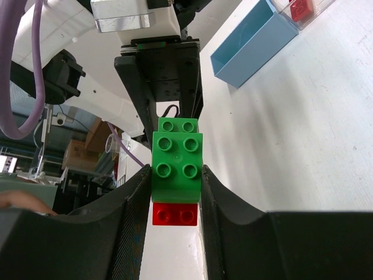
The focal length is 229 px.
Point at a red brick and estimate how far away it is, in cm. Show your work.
Pixel: (175, 215)
Edge pixels: (174, 225), (175, 203)
Size in pixels = sqrt((175 - 174)**2 + (225 - 203)**2) = 22 px
True size ~ 1.5 cm
Distance from the camera = focal length * true size / size in pixels = 229 * 1.5 / 22 = 15.6 cm
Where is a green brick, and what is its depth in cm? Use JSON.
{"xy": [176, 166], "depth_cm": 14.6}
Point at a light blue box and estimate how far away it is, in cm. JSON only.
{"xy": [253, 44], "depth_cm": 44.1}
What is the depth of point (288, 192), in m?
0.363
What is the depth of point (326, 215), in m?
0.034
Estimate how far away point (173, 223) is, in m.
0.159
